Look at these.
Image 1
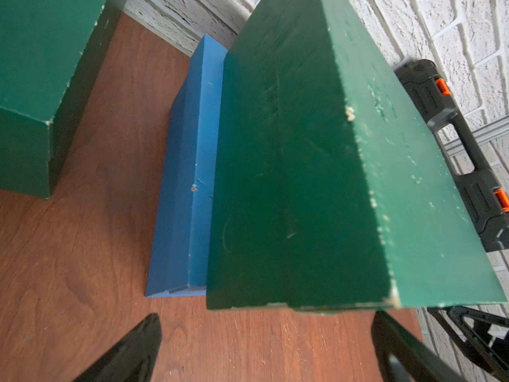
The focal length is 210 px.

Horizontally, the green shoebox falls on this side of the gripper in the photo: left
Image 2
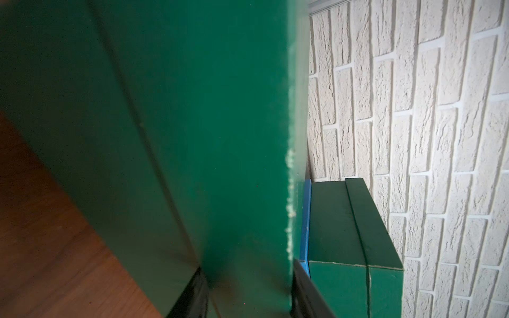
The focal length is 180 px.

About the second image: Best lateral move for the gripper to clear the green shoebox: left.
